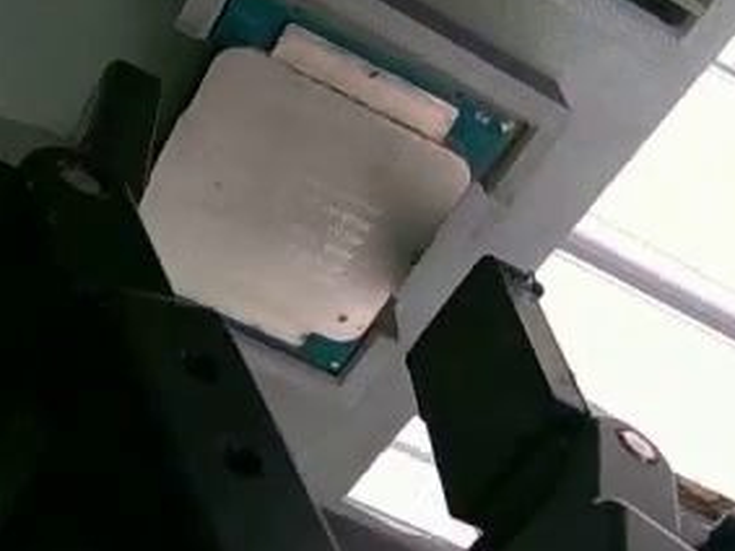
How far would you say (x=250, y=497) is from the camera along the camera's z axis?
0.08 m

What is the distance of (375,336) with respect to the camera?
0.567 feet

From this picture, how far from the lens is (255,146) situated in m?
0.15

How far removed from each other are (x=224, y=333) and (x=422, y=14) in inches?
2.94

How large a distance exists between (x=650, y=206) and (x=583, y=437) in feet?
0.23

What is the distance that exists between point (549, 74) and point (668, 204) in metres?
0.04

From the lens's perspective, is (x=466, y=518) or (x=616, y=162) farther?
(x=616, y=162)

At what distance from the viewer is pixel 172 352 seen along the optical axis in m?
0.09

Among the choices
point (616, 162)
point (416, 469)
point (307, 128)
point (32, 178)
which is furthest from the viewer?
point (416, 469)

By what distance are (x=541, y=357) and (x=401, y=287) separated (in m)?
0.05

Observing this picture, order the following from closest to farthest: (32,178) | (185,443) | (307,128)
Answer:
1. (185,443)
2. (32,178)
3. (307,128)

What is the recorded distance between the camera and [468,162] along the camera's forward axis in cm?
15.6

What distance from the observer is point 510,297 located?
0.14 metres

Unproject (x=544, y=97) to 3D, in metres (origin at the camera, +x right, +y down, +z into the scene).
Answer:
(0.025, -0.026, 0.153)

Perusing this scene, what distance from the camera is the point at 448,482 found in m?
0.14

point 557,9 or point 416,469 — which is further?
point 416,469

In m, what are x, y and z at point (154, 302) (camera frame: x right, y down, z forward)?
(-0.020, 0.002, 0.093)

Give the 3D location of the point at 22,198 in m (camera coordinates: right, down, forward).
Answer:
(-0.037, -0.008, 0.108)

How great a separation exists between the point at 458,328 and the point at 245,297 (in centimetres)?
3.7

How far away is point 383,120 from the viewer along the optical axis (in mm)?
150

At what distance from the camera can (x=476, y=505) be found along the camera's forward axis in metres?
0.13

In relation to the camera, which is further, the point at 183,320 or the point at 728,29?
the point at 728,29

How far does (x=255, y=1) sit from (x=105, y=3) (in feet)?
0.09
